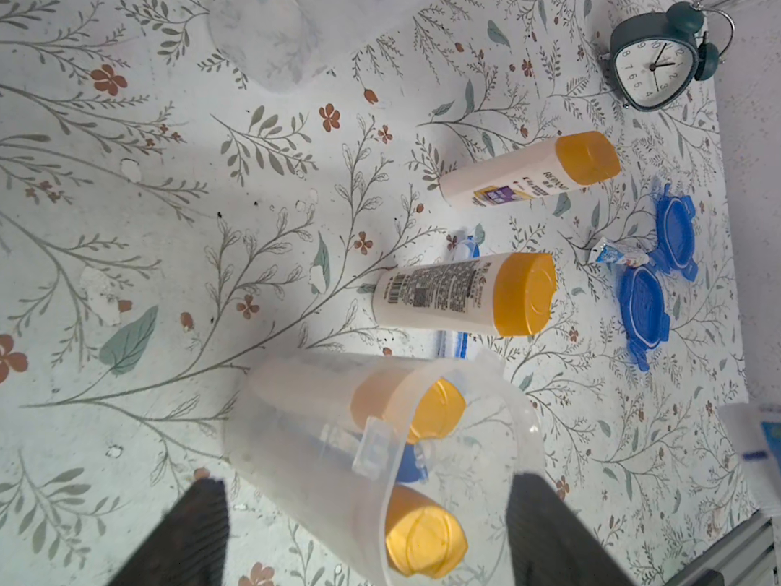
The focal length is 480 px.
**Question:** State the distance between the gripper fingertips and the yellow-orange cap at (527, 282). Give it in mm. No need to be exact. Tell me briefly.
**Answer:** Distance is 153mm.

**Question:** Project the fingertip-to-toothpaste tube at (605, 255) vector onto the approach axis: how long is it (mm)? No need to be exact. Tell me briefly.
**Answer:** 349mm forward.

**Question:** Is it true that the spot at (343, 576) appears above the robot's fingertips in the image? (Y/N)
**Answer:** N.

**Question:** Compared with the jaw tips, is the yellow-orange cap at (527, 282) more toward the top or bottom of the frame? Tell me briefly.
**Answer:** The yellow-orange cap at (527, 282) is nearer the top of the frame than the jaw tips.

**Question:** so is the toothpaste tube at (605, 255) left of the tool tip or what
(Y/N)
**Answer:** N

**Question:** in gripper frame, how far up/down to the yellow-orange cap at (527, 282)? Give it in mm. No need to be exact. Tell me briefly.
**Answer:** Move 38mm down.

